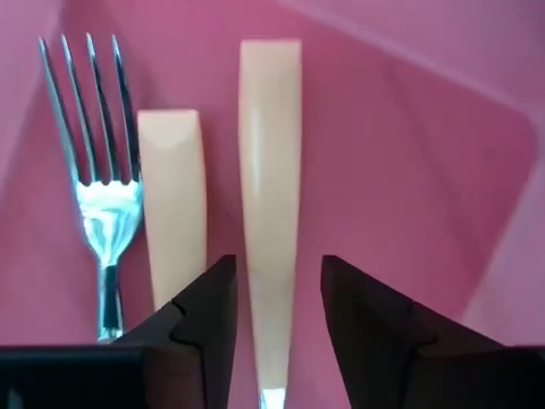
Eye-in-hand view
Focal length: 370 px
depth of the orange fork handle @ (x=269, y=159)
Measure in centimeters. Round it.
11cm from the camera.
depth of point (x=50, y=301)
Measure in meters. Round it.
Roughly 0.12m from the viewpoint.
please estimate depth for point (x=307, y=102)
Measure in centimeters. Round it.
12cm or so.
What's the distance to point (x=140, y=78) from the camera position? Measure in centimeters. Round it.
12cm.
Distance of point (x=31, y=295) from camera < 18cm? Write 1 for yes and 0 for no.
1
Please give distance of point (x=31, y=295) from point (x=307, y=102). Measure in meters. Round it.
~0.12m
